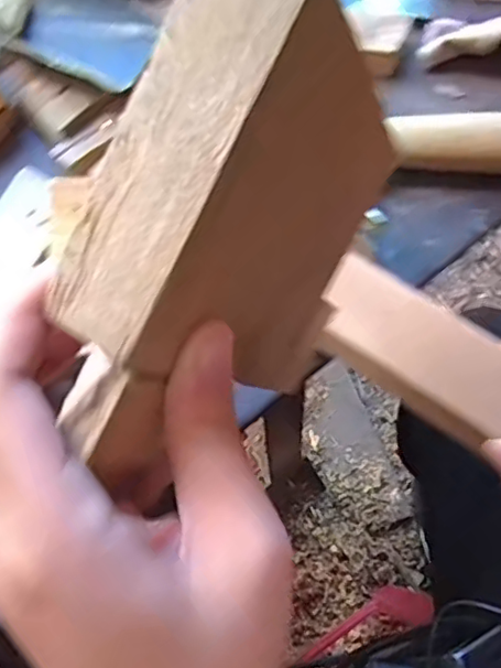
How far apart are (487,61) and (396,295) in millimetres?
195

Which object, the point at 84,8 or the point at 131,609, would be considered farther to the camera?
the point at 84,8

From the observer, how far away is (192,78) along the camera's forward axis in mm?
153

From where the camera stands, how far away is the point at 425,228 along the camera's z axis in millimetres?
378

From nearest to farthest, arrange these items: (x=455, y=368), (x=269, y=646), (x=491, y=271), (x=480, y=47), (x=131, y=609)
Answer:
(x=131, y=609)
(x=269, y=646)
(x=455, y=368)
(x=480, y=47)
(x=491, y=271)

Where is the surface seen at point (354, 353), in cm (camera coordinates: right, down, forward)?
(4.8, 1.0, 30.4)

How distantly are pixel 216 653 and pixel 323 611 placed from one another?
859 mm

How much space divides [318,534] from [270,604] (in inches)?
33.78

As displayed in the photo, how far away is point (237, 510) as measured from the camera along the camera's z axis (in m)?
0.159

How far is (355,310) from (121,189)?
0.548 feet

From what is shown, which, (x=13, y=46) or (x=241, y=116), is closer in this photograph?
(x=241, y=116)

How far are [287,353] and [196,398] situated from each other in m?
0.085

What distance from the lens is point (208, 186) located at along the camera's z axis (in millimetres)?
149

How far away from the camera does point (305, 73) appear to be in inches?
6.11

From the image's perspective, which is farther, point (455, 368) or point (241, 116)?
point (455, 368)

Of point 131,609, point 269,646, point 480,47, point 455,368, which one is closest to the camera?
point 131,609

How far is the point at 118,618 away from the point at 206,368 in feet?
0.216

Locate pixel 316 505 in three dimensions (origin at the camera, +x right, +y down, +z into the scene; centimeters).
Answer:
(10.2, 27.2, 98.8)

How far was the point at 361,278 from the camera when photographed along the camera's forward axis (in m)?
0.311

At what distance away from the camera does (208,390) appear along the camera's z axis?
0.548 feet

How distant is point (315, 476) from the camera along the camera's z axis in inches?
39.41

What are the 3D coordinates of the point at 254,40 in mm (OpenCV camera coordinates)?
(0, -63, 148)

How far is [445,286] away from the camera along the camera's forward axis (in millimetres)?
1217
